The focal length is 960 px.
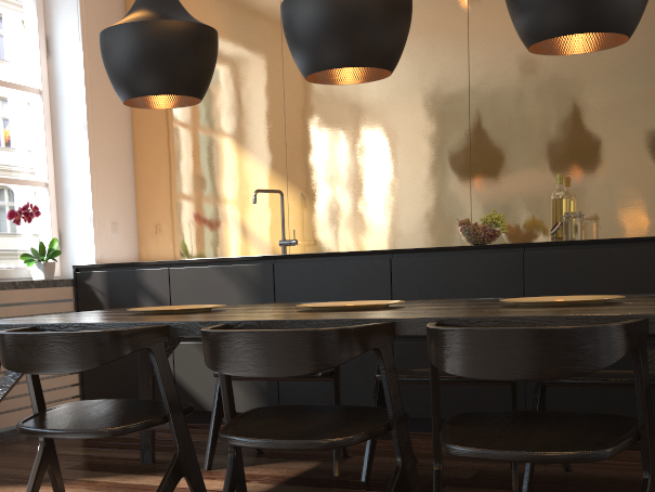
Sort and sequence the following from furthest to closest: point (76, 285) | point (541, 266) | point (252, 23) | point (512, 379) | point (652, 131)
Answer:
point (252, 23)
point (76, 285)
point (652, 131)
point (541, 266)
point (512, 379)

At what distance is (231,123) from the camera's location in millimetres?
5806

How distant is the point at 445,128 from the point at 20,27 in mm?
49444

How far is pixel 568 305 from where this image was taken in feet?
9.08

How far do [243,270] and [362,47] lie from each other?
218 cm

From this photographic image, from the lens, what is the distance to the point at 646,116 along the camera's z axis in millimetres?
4907

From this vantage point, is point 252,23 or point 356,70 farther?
point 252,23

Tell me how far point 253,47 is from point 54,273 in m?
1.76

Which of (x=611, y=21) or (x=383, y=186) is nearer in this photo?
(x=611, y=21)

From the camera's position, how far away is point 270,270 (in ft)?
16.1

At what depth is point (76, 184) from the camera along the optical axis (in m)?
5.67

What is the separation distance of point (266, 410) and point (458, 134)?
2.86m

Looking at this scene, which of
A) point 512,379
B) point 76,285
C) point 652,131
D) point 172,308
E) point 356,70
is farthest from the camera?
point 76,285

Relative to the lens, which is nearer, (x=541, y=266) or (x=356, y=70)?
(x=356, y=70)

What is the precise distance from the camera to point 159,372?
8.87 ft

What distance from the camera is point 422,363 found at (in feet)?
15.1

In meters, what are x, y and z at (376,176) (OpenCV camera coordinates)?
(0.27, -0.38, 5.45)

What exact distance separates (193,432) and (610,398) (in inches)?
79.7

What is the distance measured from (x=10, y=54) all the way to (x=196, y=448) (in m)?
49.5

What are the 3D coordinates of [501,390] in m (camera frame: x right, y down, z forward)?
(0.81, 0.67, 4.44)

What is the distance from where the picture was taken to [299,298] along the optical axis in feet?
15.9

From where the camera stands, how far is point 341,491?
3.42 meters

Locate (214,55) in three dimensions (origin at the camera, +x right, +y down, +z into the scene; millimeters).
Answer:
(-390, -646, 3397)
